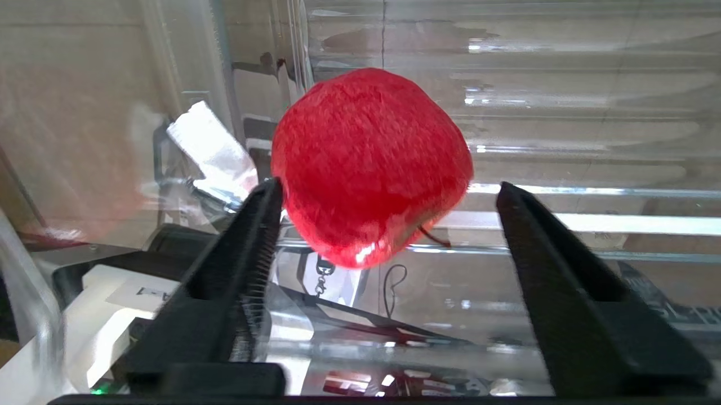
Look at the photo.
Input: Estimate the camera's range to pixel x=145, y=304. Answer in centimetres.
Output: 40.8 cm
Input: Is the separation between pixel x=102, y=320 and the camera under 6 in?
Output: no
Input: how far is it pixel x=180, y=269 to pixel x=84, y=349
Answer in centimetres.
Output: 12.3 cm
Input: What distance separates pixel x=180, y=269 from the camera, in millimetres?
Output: 459 mm
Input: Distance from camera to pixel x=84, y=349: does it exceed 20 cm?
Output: yes
